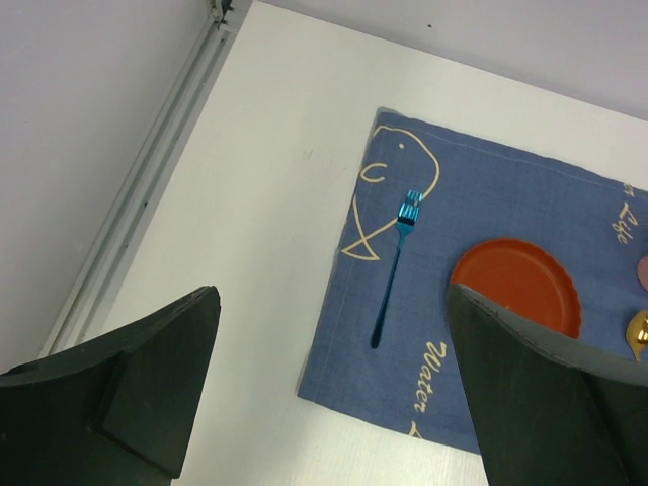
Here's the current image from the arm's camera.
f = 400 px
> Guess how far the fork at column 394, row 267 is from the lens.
514 millimeters.
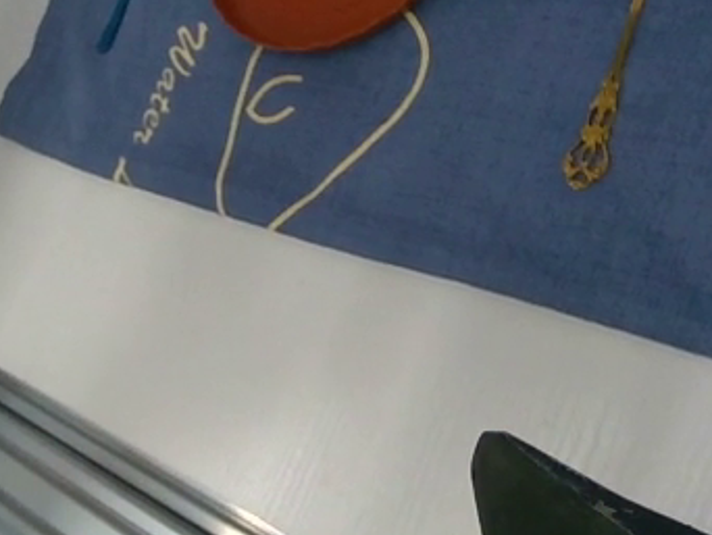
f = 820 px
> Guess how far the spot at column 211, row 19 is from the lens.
528 millimeters.
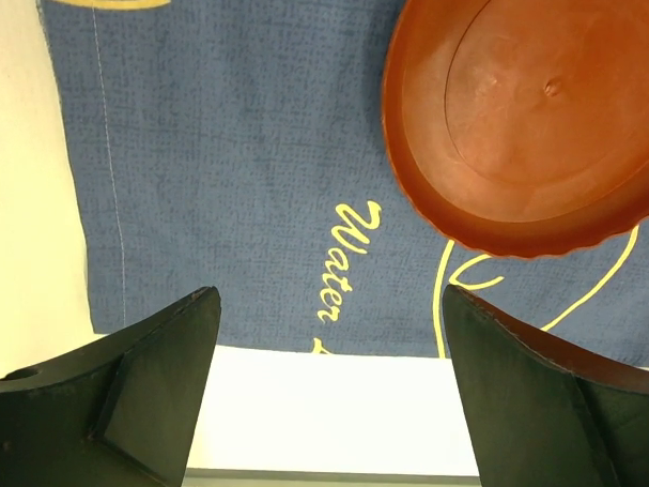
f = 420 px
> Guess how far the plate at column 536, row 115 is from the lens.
205 millimeters.
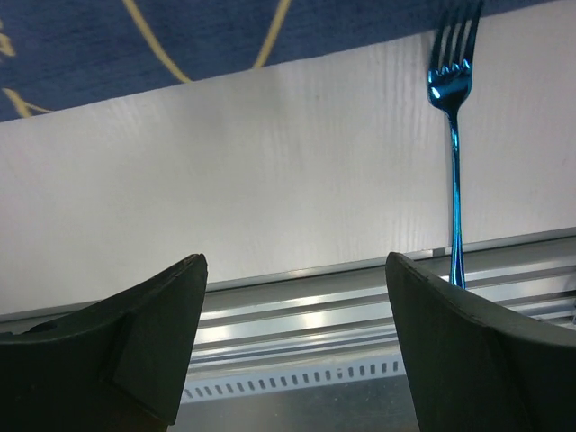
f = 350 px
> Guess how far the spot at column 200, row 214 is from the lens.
235 millimeters.
